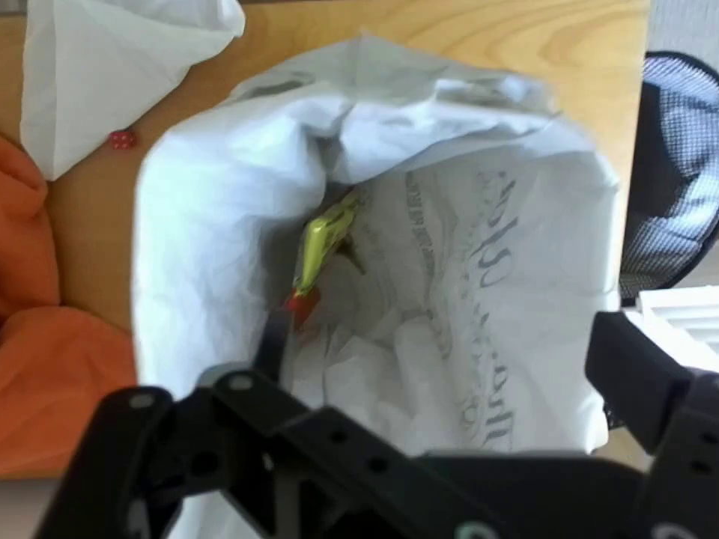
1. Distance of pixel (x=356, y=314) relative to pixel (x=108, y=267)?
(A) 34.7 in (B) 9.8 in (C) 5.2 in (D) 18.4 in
B
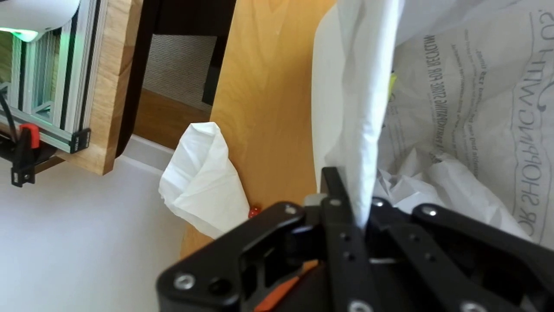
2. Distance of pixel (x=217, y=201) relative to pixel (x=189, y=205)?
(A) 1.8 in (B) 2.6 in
A
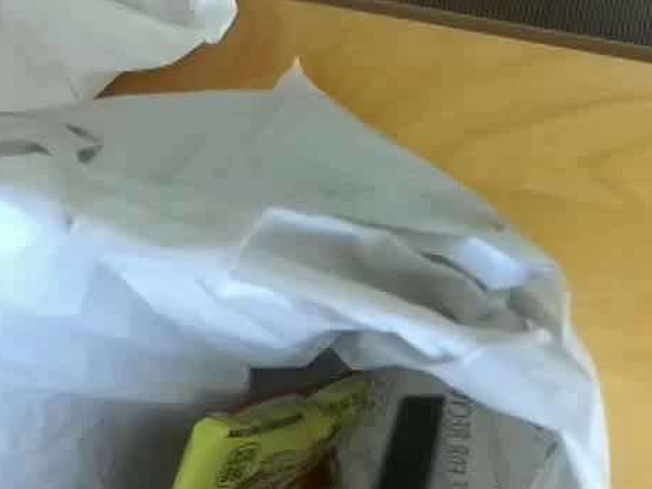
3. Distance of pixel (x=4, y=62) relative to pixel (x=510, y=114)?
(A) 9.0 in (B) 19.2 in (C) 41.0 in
A
